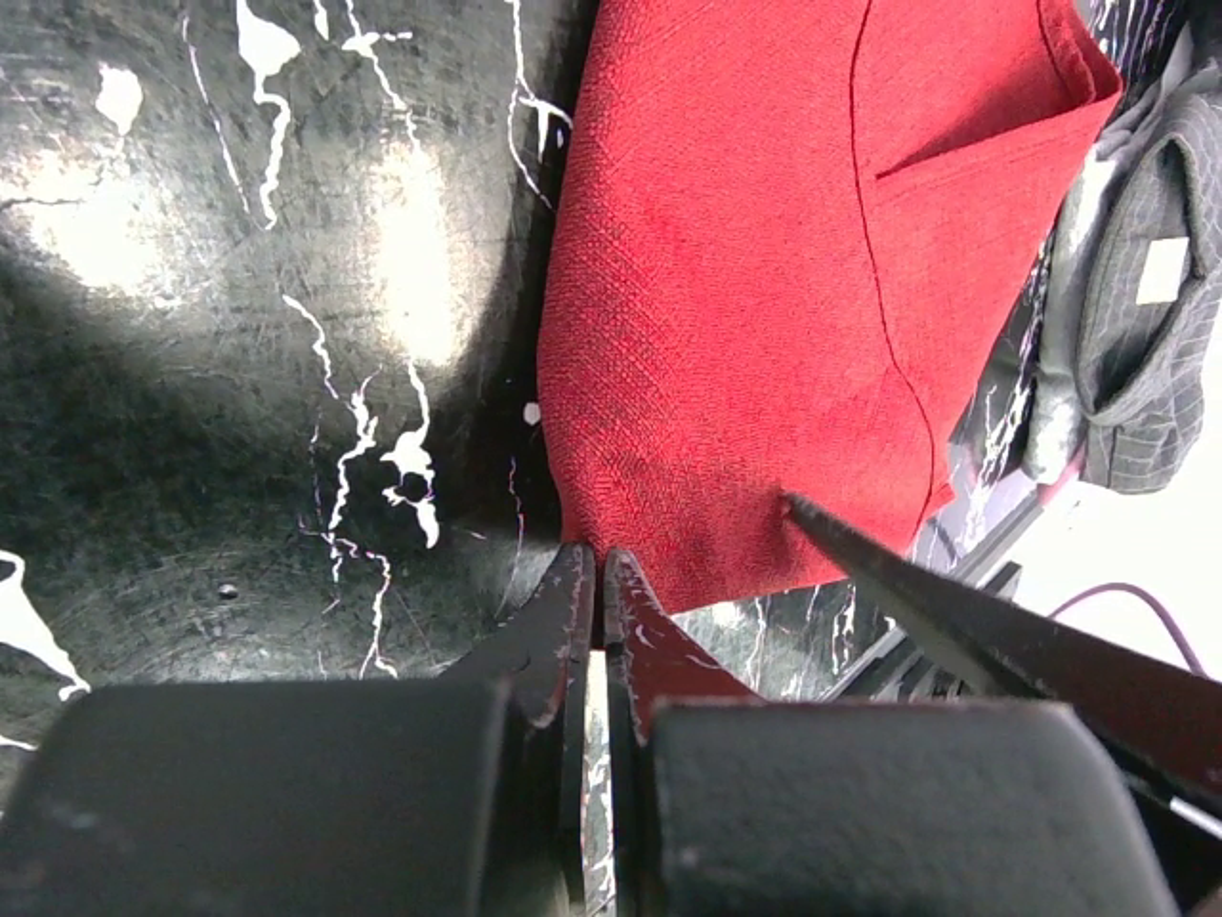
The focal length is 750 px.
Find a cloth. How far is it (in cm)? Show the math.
Position in the image: (1058, 425)
Endpoints: (1028, 473), (1136, 103)
Span in the image = √((1136 − 1028)² + (473 − 103)²) = 385 px
Real span ≈ 22.0 cm
Depth = focal length × real span / span in the image = 750 × 22.0 / 385 = 42.9 cm
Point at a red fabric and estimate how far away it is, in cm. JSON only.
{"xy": [816, 186], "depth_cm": 20.9}
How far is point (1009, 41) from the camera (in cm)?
26.1
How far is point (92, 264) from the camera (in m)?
0.10
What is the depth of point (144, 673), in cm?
12.0
